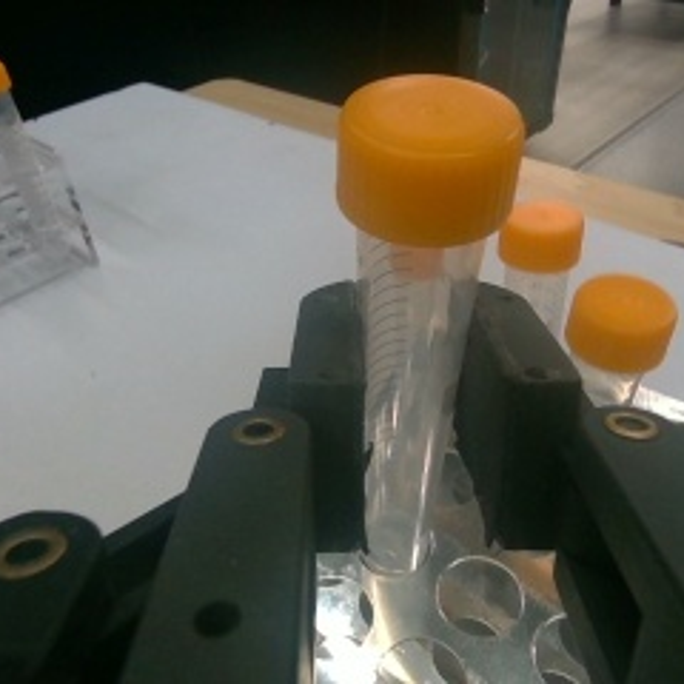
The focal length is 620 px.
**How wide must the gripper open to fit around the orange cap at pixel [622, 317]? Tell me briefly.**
0.8 inches or so.

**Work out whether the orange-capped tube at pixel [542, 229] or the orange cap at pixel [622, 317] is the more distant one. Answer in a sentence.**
The more distant is the orange-capped tube.

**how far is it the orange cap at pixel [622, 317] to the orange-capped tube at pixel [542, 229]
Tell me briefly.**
Roughly 1.5 inches in a straight line.

